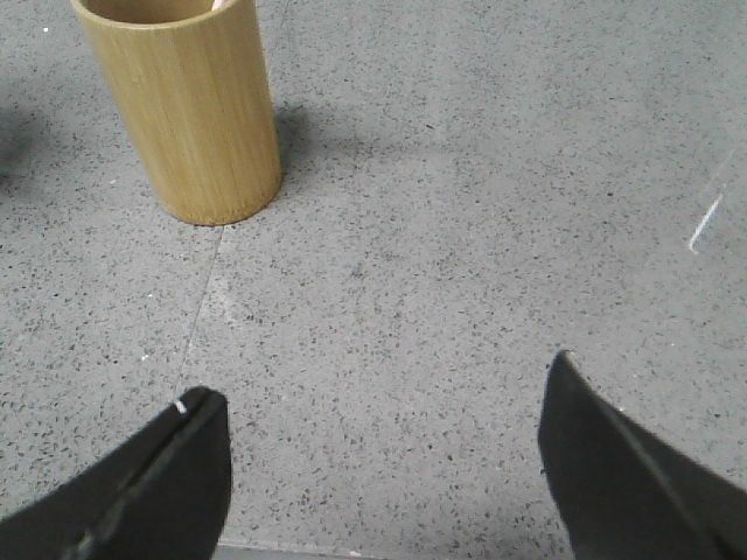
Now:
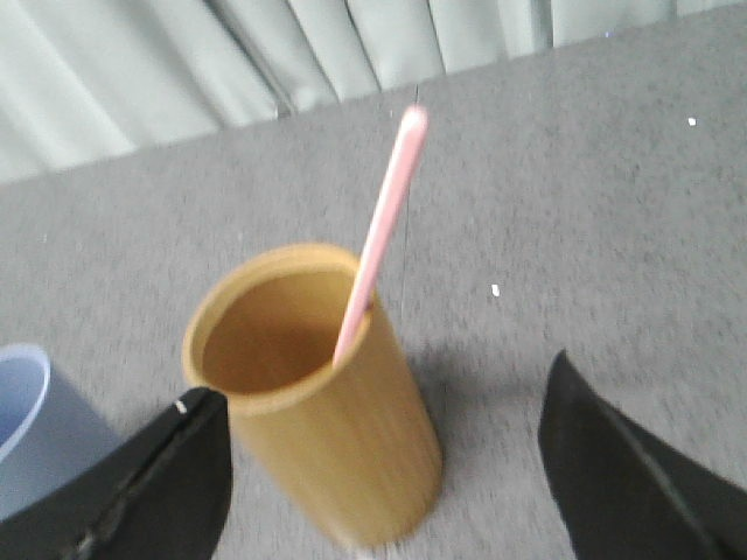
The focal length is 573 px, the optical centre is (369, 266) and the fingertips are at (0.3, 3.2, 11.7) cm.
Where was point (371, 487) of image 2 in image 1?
[220, 152]
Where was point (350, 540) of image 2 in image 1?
[192, 197]
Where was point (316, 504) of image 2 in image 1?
[166, 144]
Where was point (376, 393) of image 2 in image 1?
[237, 60]
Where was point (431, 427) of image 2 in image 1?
[276, 136]
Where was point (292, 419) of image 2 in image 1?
[162, 46]
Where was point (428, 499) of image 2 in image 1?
[265, 194]
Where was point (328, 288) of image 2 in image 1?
out of view
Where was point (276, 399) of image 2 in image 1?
[153, 25]
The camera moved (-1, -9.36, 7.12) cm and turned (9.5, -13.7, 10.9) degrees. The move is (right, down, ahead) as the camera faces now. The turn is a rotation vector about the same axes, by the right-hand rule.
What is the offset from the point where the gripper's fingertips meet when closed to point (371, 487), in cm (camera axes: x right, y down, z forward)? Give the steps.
In image 1: (220, 152)
Lens distortion: small
With the camera's turn undone = (220, 152) rotated by (-9.5, 13.7, -10.9) degrees = (352, 266)
Parallax in y = 266 − 487 = -221 px
Pixels from centre = 266 − 266 = 0 px
Depth = (focal length × move down − pixels from centre × move ahead) / parallax = (573 × (-9.36) − 0 × 7.12) / (-221) = (-5363.28 − 0) / (-221) = -5363.28 / (-221) = 24.3 cm
Right of the camera = (x − centre x) × depth / focal length = (371 − 369) × 24.3 / 573 = 0.1 cm
Down from the camera = (y − centre y) × depth / focal length = (487 − 266) × 24.3 / 573 = 9.4 cm
Offset = (right, down, depth) − fingertips = (0.1, 9.4, 24.3) − (0.3, 3.2, 11.7) = (-0.2, 6.2, 12.6) cm
Is that point where the fingertips would close? no
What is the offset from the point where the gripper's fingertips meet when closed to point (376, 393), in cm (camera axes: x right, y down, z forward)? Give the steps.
In image 1: (237, 60)
Lens distortion: small
With the camera's turn undone = (237, 60) rotated by (-9.5, 13.7, -10.9) degrees = (353, 180)
Parallax in y = 180 − 393 = -213 px
Pixels from centre = 180 − 266 = -86 px
Depth = (focal length × move down − pixels from centre × move ahead) / parallax = (573 × (-9.36) − (-86) × 7.12) / (-213) = (-5363.28 − (-612.32)) / (-213) = -4750.96 / (-213) = 22.3 cm
Right of the camera = (x − centre x) × depth / focal length = (376 − 369) × 22.3 / 573 = 0.3 cm
Down from the camera = (y − centre y) × depth / focal length = (393 − 266) × 22.3 / 573 = 4.9 cm
Offset = (right, down, depth) − fingertips = (0.3, 4.9, 22.3) − (0.3, 3.2, 11.7) = (0.0, 1.7, 10.6) cm
Is that point where the fingertips would close? no
